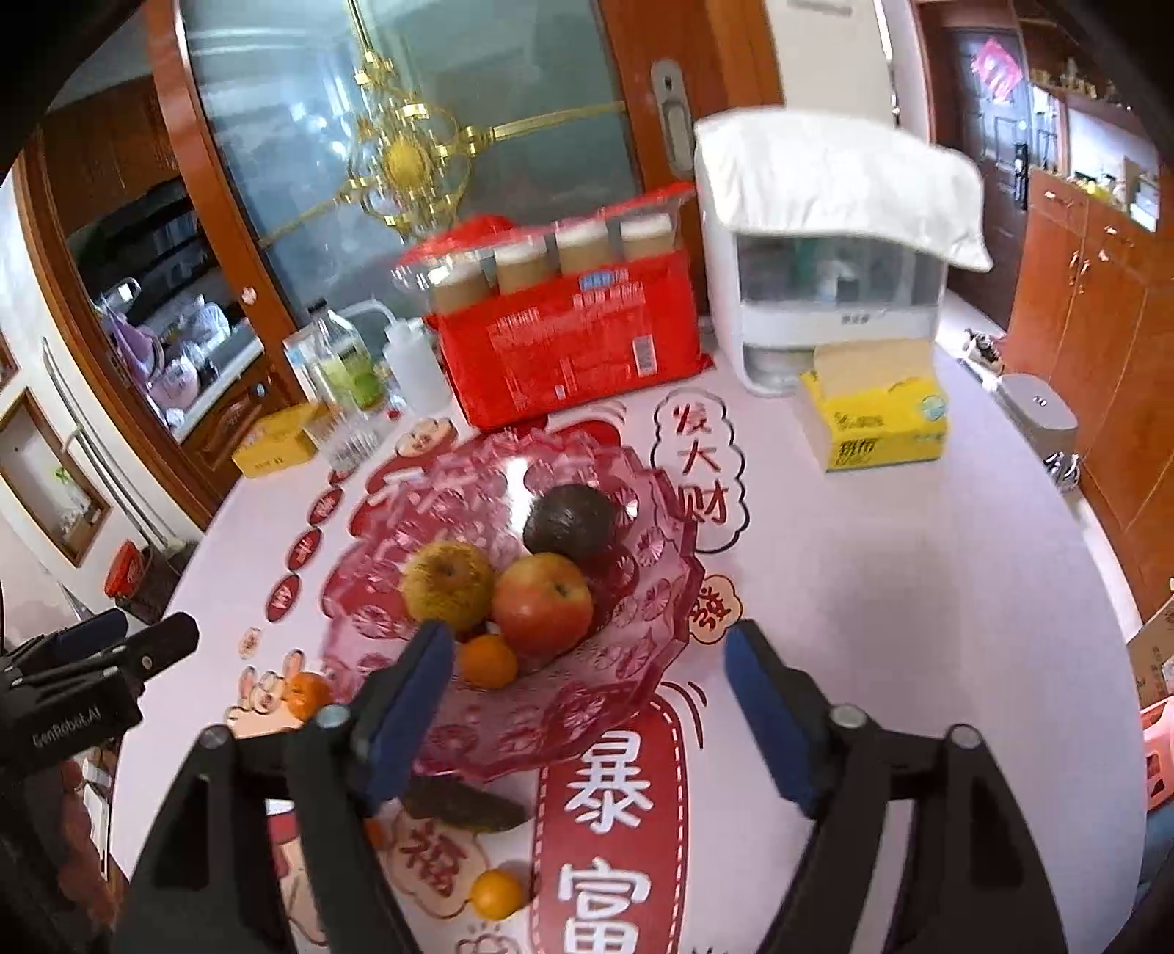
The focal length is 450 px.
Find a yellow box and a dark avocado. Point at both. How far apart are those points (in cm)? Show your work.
Yellow box: pixel (275, 445), depth ≈ 56.0 cm
Dark avocado: pixel (572, 518), depth ≈ 30.7 cm
Gap across the image ≈ 47.7 cm
Depth gap = 56.0 − 30.7 = 25.3 cm
Total distance = √(gap across the image² + depth gap²) = √(47.7² + 25.3²) = 54.0 cm
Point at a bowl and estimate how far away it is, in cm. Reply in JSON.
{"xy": [475, 494], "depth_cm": 38.2}
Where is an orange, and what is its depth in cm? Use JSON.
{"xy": [486, 664], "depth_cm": 27.7}
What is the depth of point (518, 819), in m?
0.223
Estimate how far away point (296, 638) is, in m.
0.365
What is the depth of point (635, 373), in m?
0.478
